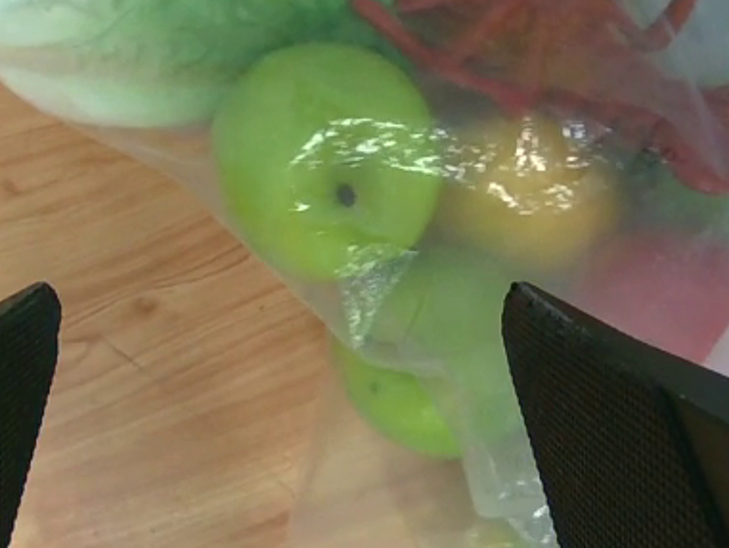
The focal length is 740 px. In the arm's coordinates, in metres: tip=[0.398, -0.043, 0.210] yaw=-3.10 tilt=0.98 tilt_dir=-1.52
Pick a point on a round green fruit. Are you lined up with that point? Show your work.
Round green fruit: pixel (326, 161)
Where the gripper would land if lowered straight down: (289, 290)
Offset right in the image ≈ 0.013 m
Offset up in the image ≈ 0.040 m
Image right, in the arm's axes = (cos(yaw), sin(yaw)) = (cos(-3.10), sin(-3.10)) = (-0.999, -0.042)
Image up, in the arm's axes = (-sin(yaw), cos(yaw)) = (0.042, -0.999)
Move = offset right · image right + offset up · image up = 0.013 · (-0.999, -0.042) + 0.040 · (0.042, -0.999) = (-0.011, -0.041) m
Goal = tip + move = (0.398, -0.043) + (-0.011, -0.041) = (0.387, -0.084) m
Length of the move = √((-0.011)² + (-0.041)²) = 0.042 m
Lined up (within 0.02 m)? 0.042 ≥ 0.02, so no
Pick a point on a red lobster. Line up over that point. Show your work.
Red lobster: pixel (544, 37)
Where the gripper would land if lowered straight down: (289, 290)
Offset right in the image ≈ 0.093 m
Offset up in the image ≈ 0.092 m
Image right, in the arm's axes = (cos(yaw), sin(yaw)) = (cos(-3.10), sin(-3.10)) = (-0.999, -0.042)
Image up, in the arm's axes = (-sin(yaw), cos(yaw)) = (0.042, -0.999)
Move = offset right · image right + offset up · image up = 0.093 · (-0.999, -0.042) + 0.092 · (0.042, -0.999) = (-0.089, -0.096) m
Goal = tip + move = (0.398, -0.043) + (-0.089, -0.096) = (0.309, -0.139) m
Length of the move = √((-0.089)² + (-0.096)²) = 0.131 m
Lined up already (within 0.02 m)? 0.131 ≥ 0.02, so no
